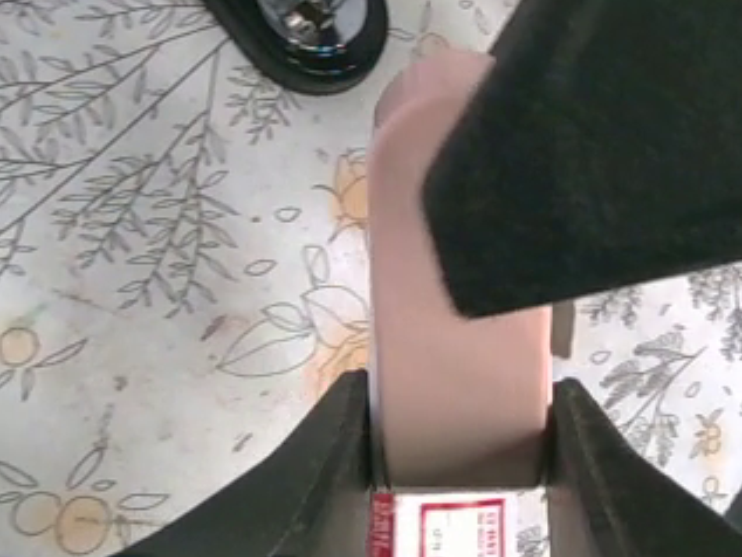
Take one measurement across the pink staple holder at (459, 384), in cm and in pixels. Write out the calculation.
True size ≈ 2.3 cm
Edges: (373, 410), (546, 411)
Apparent size = √((546 - 373)² + (411 - 410)²) = 173 px
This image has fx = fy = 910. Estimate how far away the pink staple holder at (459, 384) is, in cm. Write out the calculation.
Depth = focal length · true size / apparent size = 910 · 2.3 / 173 = 12.1 cm
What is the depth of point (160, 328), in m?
0.214
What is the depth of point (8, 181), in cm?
20.1
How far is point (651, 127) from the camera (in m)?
0.068
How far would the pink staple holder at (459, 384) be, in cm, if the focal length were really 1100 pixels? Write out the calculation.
Depth = focal length · true size / apparent size = 1100 · 2.3 / 173 = 14.6 cm
